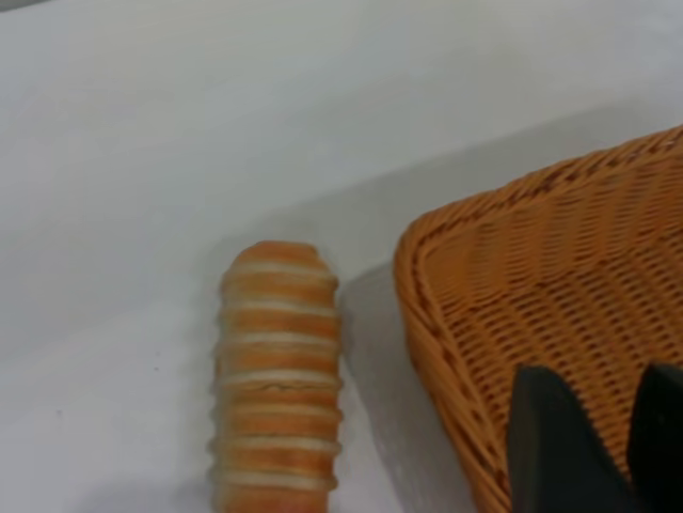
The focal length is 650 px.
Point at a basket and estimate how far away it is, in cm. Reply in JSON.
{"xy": [553, 269], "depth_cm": 38.6}
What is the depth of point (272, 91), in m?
0.42
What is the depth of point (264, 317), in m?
0.33
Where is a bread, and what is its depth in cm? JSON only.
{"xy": [279, 382], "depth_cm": 31.0}
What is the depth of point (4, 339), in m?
0.33
